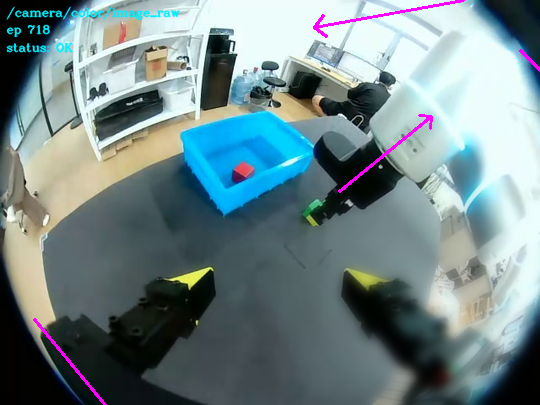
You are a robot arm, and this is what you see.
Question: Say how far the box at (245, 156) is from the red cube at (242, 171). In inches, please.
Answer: 3.3

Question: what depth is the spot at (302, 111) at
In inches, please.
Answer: 90.0

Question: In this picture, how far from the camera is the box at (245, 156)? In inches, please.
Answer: 14.8

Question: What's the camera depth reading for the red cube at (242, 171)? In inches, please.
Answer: 12.2

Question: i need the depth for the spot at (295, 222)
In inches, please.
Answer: 12.7

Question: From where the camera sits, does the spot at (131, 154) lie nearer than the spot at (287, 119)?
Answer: yep

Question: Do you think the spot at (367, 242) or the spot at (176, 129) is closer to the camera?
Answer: spot at (367, 242)

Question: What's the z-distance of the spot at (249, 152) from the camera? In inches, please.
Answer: 15.2

